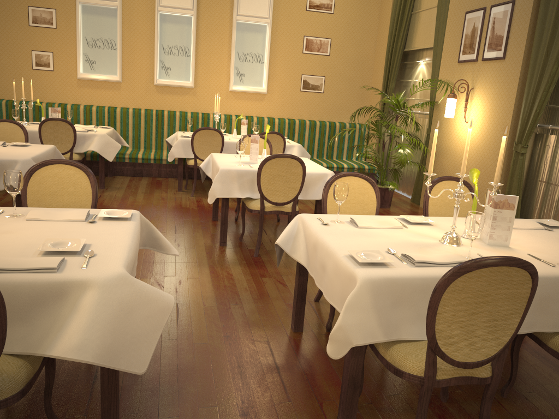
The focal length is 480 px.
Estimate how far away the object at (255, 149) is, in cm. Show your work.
Edges: (255, 134), (253, 163)
Actual size ≈ 29.4 cm
Size in the image = √((255 − 253)² + (163 − 134)²) = 29 px
Distance from the camera = focal length × actual size ÷ size in the image = 480 × 29.4 ÷ 29 = 486.6 cm
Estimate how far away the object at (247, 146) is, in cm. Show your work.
Edges: (246, 134), (247, 154)
Actual size ≈ 21.7 cm
Size in the image = √((247 − 246)² + (154 − 134)²) = 20 px
Distance from the camera = focal length × actual size ÷ size in the image = 480 × 21.7 ÷ 20 = 520.8 cm
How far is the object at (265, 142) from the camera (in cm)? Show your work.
Edges: (268, 124), (264, 159)
Actual size ≈ 36.4 cm
Size in the image = √((268 − 264)² + (159 − 124)²) = 35 px
Distance from the camera = focal length × actual size ÷ size in the image = 480 × 36.4 ÷ 35 = 499.2 cm
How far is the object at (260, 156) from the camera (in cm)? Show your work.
Edges: (249, 156), (271, 155)
Actual size ≈ 24.6 cm
Size in the image = √((271 − 249)² + (156 − 155)²) = 22 px
Distance from the camera = focal length × actual size ÷ size in the image = 480 × 24.6 ÷ 22 = 536.7 cm
